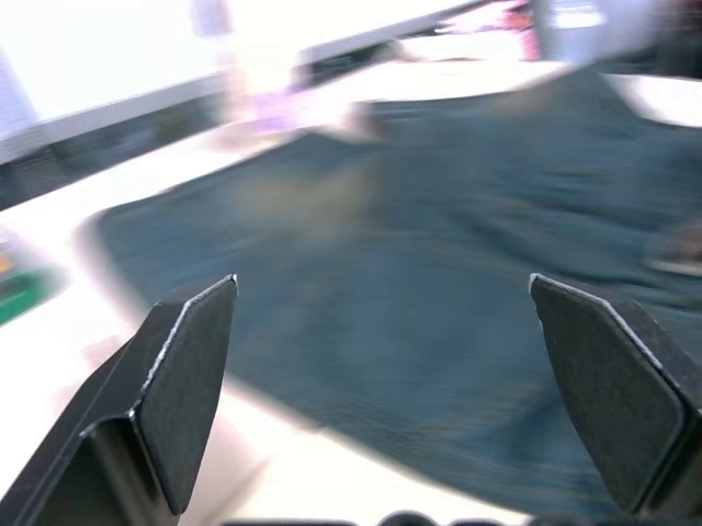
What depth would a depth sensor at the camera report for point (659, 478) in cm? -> 6 centimetres
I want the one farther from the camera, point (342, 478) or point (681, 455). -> point (342, 478)
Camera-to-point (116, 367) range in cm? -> 6 centimetres
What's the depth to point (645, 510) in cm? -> 7 centimetres
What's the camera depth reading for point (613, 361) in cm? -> 7 centimetres
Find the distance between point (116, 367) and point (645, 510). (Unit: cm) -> 8 centimetres
